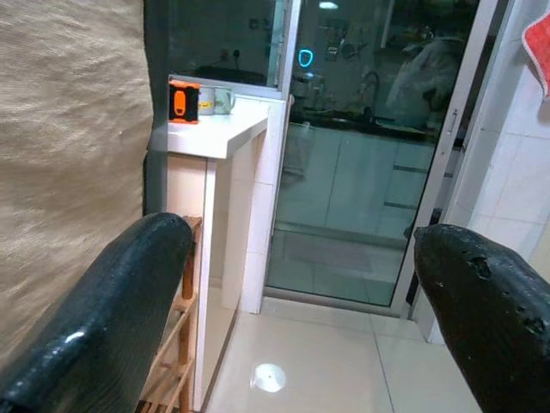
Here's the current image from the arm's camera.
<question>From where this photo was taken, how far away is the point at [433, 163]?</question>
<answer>Looks like 1222 mm.</answer>
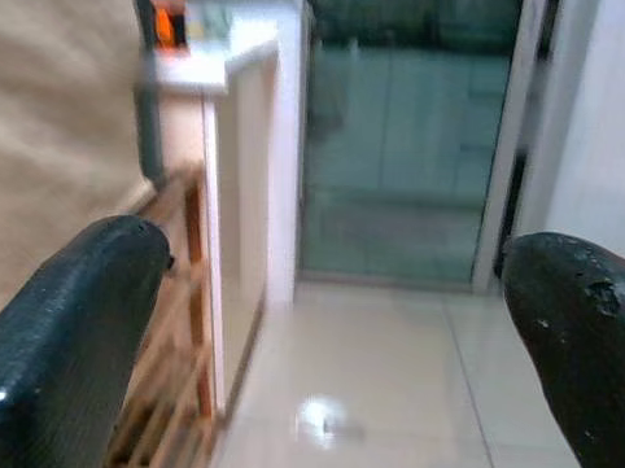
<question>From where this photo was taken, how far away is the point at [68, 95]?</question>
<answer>Looks like 452 mm.</answer>
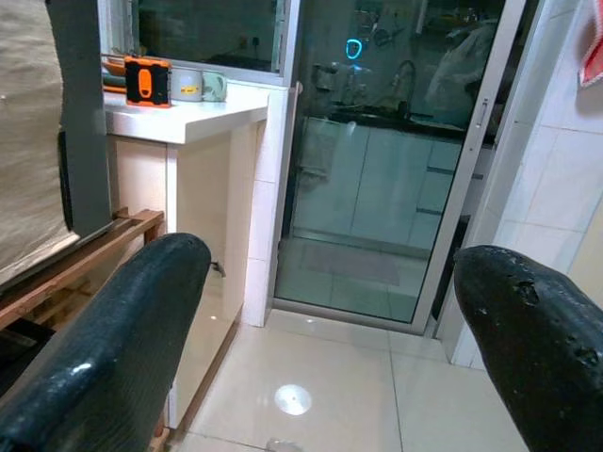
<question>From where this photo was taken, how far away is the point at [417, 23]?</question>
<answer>Looks like 1087 mm.</answer>
